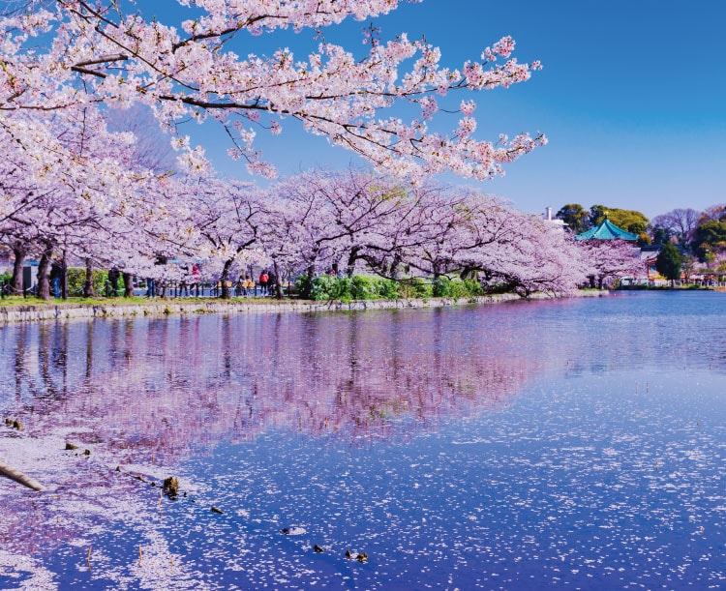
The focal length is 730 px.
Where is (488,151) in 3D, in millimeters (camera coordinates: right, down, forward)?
(1326, -1526, 7719)

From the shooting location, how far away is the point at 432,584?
3.18 m

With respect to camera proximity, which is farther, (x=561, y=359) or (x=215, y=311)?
(x=215, y=311)

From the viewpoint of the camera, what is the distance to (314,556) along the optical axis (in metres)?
3.51

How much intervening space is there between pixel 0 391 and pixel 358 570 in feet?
21.4

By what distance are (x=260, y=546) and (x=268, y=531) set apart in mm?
207

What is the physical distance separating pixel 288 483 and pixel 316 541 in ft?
3.47

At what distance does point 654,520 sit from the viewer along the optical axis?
4008mm

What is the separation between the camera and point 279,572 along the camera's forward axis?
3.34 metres

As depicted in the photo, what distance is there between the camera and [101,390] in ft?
27.9

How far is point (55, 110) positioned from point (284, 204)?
93.9 feet

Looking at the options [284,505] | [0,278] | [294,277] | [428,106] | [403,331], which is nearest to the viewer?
[284,505]

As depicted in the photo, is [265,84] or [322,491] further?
[265,84]

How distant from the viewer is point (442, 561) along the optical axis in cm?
344

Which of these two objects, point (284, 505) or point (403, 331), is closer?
point (284, 505)

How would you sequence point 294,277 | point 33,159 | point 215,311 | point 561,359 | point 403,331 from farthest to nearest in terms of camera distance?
point 294,277 → point 215,311 → point 403,331 → point 561,359 → point 33,159

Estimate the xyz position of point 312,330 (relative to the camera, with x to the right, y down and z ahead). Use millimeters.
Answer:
(-1250, 857, 17953)

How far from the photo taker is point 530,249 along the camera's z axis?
4634 cm

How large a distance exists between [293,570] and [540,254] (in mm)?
47077

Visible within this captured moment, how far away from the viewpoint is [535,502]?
4.35m

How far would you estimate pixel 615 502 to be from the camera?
4348mm

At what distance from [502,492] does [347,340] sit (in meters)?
10.7

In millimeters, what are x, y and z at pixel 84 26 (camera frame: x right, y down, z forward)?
(-2320, -2243, 6082)
